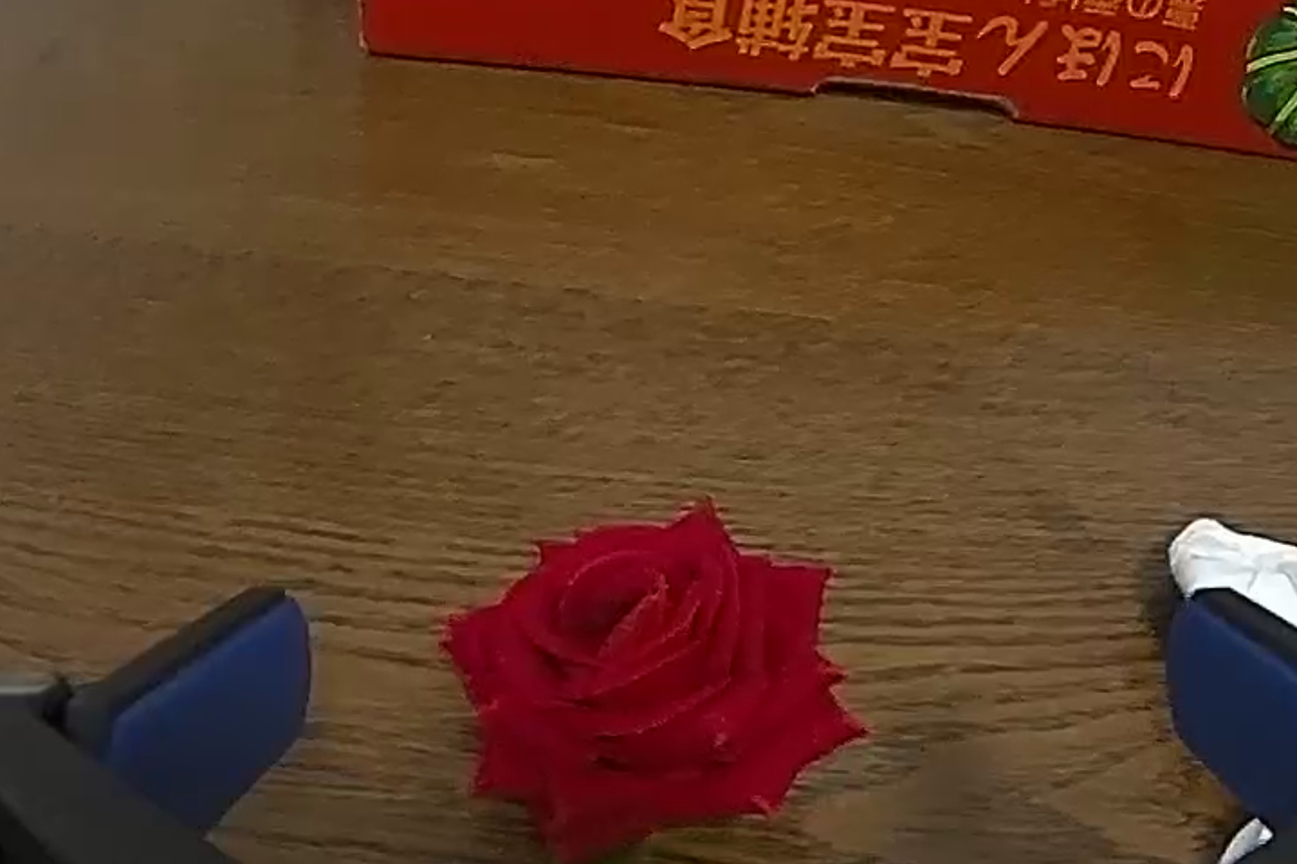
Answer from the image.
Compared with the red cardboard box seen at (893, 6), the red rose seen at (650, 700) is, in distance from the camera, closer.
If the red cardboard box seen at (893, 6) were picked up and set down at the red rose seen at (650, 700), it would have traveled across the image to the left.
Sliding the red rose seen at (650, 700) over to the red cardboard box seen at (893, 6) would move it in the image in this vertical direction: up.
